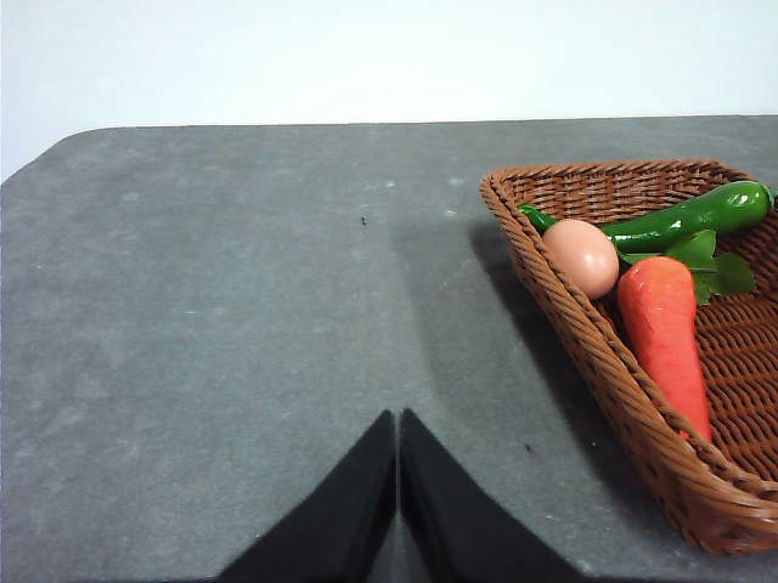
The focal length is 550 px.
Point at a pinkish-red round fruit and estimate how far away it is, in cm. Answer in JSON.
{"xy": [582, 255], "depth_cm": 33.2}
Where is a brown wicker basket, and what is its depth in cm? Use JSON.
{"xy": [584, 329], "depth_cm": 24.7}
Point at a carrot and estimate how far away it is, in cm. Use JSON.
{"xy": [665, 334], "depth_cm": 27.6}
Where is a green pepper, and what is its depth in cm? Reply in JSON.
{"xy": [693, 215], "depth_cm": 37.1}
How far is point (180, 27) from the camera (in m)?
0.63
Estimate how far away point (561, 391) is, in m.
0.30
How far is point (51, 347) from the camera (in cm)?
33.1
